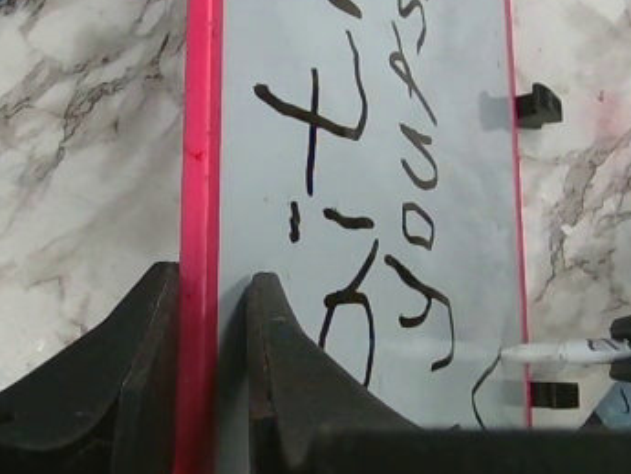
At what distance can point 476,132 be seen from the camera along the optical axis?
0.32m

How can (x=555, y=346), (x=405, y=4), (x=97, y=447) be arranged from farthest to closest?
(x=555, y=346) > (x=405, y=4) > (x=97, y=447)

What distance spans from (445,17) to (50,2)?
207 mm

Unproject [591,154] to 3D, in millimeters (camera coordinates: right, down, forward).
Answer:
(155, -47, 420)

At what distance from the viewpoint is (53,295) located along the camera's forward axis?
1.129 ft

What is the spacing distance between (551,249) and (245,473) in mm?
311

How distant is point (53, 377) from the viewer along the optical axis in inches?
3.38

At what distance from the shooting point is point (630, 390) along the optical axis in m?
0.41

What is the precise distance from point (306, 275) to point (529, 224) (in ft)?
0.87

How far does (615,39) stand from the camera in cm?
43.4

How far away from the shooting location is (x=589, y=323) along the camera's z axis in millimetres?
407

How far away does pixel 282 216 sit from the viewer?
0.16 meters

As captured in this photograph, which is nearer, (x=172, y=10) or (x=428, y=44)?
(x=428, y=44)

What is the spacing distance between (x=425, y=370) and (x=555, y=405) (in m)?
0.16

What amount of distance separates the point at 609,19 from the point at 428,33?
216 millimetres

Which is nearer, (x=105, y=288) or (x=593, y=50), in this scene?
(x=105, y=288)

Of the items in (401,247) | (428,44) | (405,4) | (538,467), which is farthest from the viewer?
(428,44)

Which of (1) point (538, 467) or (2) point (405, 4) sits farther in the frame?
(2) point (405, 4)

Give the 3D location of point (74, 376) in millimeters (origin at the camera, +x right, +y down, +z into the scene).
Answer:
(-30, 17, 87)

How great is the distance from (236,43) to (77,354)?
3.15 inches

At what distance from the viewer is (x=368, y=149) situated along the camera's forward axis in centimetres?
21.0

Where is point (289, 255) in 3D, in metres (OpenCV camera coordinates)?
(-0.006, 0.004, 0.162)

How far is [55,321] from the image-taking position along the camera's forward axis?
34.3 cm
